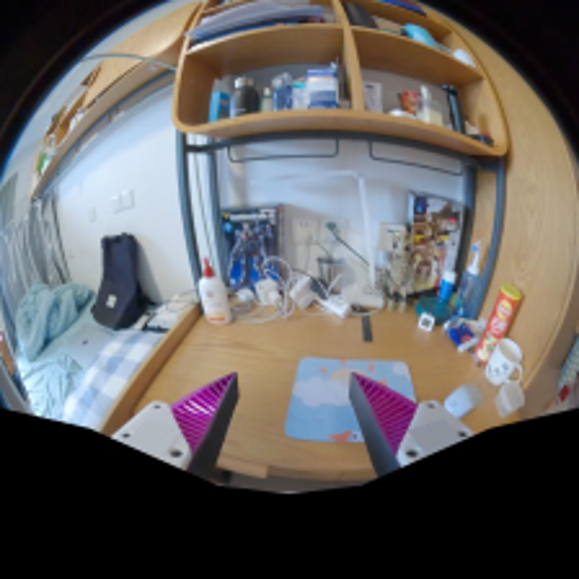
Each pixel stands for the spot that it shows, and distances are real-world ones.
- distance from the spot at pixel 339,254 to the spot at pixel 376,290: 6.8 inches
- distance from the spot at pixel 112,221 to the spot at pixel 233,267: 30.8 inches
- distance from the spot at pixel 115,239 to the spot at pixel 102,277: 10.9 inches
